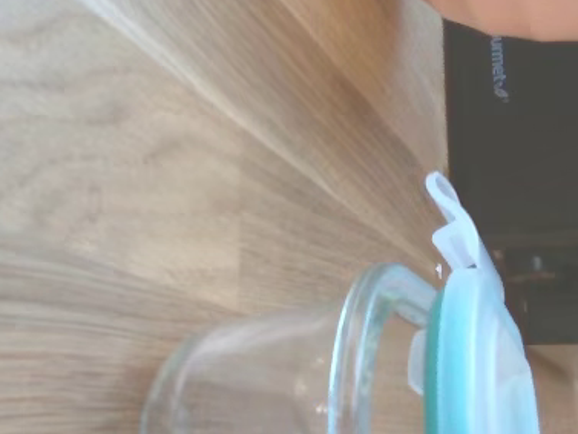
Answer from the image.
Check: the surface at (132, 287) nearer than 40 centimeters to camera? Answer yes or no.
yes
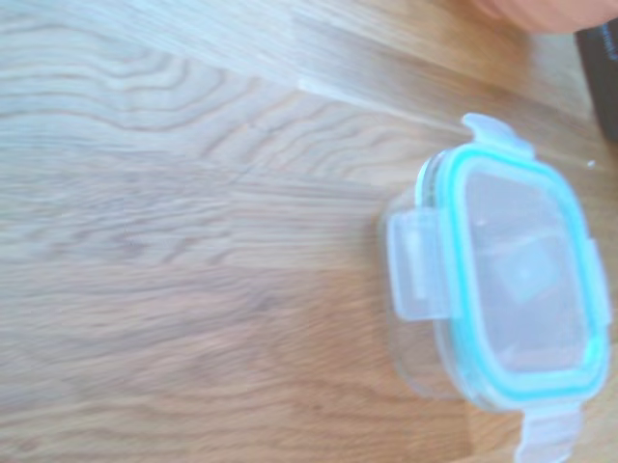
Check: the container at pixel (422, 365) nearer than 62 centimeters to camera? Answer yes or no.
yes
